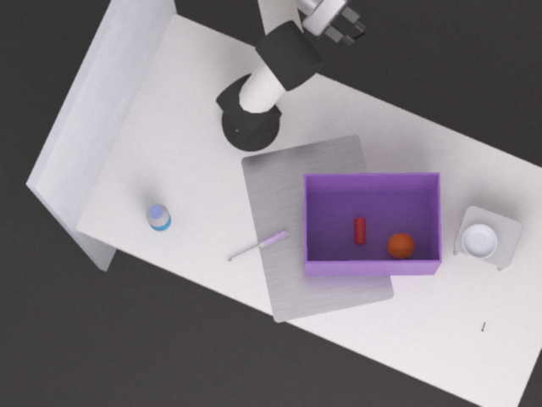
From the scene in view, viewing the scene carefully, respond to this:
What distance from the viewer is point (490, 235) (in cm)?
392.7

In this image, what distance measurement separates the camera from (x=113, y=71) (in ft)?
12.231

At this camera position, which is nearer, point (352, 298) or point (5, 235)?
point (352, 298)

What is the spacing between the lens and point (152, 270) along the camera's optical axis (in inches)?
186.49

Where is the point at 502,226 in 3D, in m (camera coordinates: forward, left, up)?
(3.939, -0.524, -0.053)

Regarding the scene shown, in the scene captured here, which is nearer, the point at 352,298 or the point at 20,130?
the point at 352,298

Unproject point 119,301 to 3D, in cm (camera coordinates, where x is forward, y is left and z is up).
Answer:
(472.4, 41.0, -26.6)

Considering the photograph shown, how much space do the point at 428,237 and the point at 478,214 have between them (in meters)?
0.147

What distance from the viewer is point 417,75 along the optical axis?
4.816 m

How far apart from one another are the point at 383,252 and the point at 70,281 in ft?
3.533

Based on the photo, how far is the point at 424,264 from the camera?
3840mm

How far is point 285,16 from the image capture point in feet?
12.353

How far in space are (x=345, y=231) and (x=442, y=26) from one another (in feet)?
3.355

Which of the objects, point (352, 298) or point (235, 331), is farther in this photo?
point (235, 331)

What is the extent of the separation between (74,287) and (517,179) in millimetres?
1333

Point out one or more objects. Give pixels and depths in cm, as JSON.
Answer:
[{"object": "cylinder", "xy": [360, 231], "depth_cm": 400.9}, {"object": "screwdriver", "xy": [264, 242], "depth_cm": 402.2}]

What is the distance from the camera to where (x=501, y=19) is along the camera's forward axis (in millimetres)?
4839

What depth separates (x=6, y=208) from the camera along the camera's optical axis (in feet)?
15.657
